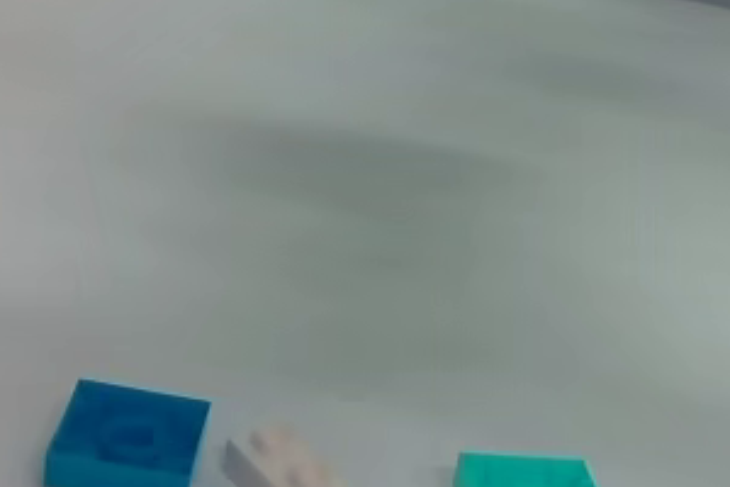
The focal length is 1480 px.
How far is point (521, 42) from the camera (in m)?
0.66
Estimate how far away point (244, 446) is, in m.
0.34
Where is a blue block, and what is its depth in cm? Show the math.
Location: (125, 441)
Edges: (53, 435), (195, 459)
Apparent span = sqrt((195 - 53)**2 + (459 - 435)**2) = 144 px
Real span ~ 3.1 cm
Distance from the camera = focal length * real span / apparent span = 1480 * 3.1 / 144 = 31.9 cm
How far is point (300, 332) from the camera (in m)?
0.41
